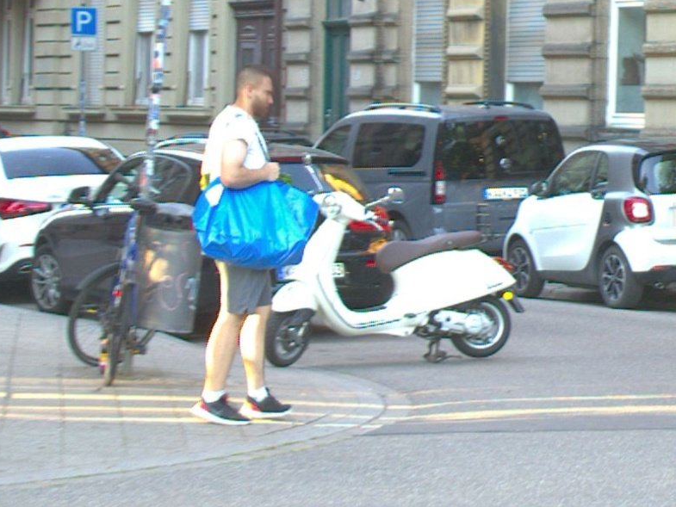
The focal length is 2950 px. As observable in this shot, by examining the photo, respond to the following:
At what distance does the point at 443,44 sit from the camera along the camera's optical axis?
3906 cm

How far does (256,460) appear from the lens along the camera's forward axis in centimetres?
1406

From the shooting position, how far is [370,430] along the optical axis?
1561 centimetres

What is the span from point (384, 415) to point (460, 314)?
3065 mm

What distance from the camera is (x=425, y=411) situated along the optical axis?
16904mm

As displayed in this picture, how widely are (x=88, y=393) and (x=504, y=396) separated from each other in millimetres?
2527

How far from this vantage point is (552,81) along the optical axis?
119ft

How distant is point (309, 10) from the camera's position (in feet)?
138

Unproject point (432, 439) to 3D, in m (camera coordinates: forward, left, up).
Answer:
(15.09, -0.48, -0.94)

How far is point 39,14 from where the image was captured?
52501 millimetres

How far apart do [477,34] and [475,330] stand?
723 inches

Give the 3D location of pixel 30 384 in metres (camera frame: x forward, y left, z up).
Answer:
(17.01, 1.76, -0.74)

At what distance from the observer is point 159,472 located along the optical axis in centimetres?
1354

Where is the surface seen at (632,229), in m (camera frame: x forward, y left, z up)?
(26.90, -2.69, 0.21)

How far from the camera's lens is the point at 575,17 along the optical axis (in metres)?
35.3
